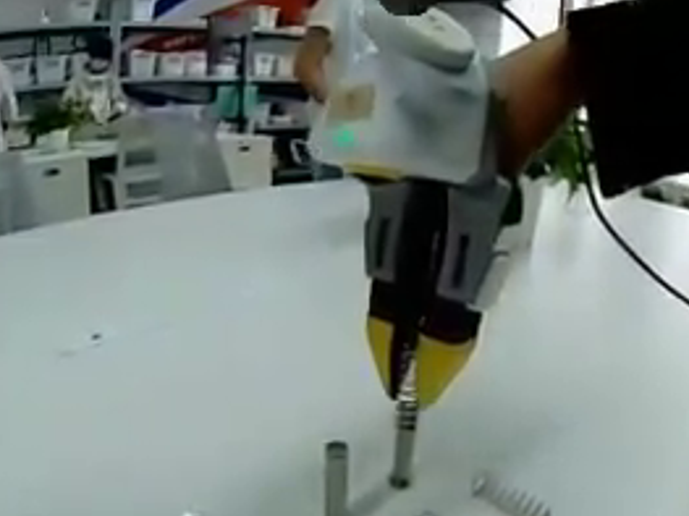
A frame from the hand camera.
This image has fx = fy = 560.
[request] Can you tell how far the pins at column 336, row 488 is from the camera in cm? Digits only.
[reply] 26.9
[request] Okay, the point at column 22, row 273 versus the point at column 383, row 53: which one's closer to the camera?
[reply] point at column 383, row 53
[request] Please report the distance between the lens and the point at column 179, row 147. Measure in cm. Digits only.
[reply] 255.9
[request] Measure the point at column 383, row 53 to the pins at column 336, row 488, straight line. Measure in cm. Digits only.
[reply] 20.9
